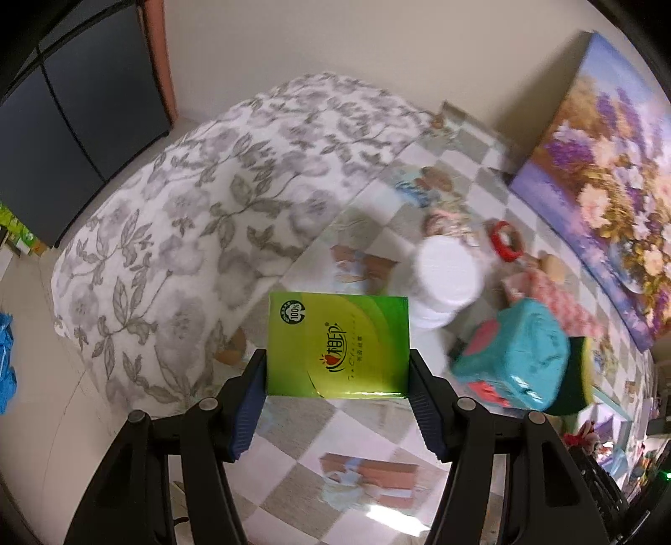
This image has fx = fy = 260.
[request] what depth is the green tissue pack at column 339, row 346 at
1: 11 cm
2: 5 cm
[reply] 1: 11 cm
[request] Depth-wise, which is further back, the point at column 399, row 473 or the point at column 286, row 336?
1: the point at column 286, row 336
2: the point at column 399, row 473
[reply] 2: the point at column 399, row 473
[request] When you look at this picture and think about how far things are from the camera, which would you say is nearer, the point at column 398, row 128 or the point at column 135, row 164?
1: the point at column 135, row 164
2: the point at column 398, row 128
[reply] 2: the point at column 398, row 128
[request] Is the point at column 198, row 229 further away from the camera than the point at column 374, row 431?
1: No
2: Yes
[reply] 2: Yes
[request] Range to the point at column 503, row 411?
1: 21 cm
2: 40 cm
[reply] 1: 21 cm
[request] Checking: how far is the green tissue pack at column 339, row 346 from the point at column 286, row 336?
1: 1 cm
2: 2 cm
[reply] 2: 2 cm
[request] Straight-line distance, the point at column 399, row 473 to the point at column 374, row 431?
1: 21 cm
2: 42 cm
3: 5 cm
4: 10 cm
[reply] 3: 5 cm
